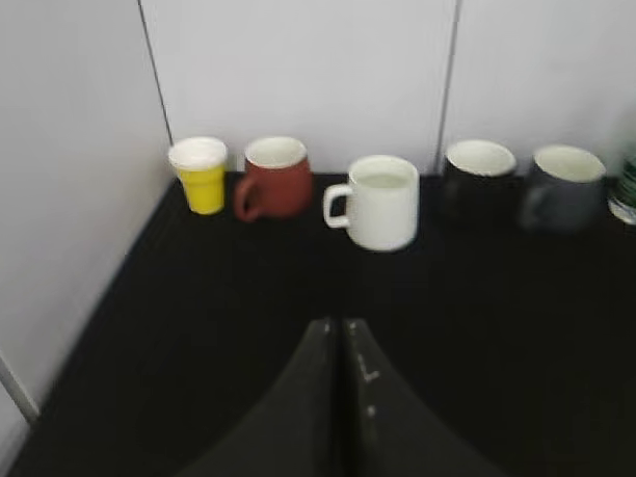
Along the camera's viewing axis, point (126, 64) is 62.6 cm out.
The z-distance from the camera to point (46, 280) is 48.3 cm.
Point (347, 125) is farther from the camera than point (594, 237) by 13.4 cm.
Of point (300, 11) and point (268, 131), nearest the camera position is point (300, 11).
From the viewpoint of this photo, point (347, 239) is 63.0 cm away.
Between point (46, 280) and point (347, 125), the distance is 44.8 cm.
